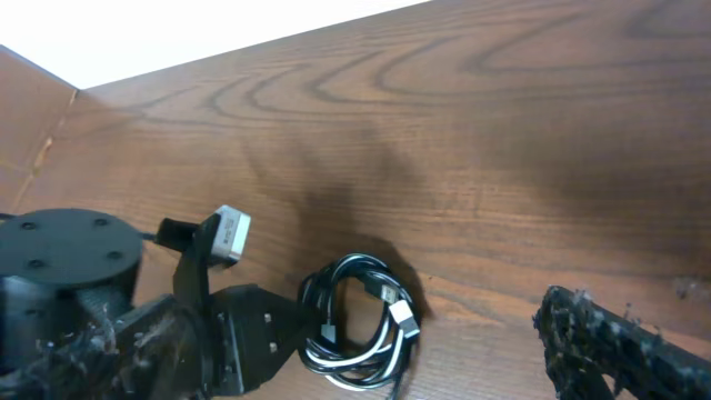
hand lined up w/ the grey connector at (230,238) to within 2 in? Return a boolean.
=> false
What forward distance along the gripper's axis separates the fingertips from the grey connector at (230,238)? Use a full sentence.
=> The approach-axis offset between the TCP and the grey connector at (230,238) is 0.159 m.
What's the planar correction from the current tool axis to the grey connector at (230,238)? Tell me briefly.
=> Move 0.092 m left and 0.067 m down.
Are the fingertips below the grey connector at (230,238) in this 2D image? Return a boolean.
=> True.
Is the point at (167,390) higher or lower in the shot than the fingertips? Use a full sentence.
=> The point at (167,390) is lower in the shot.
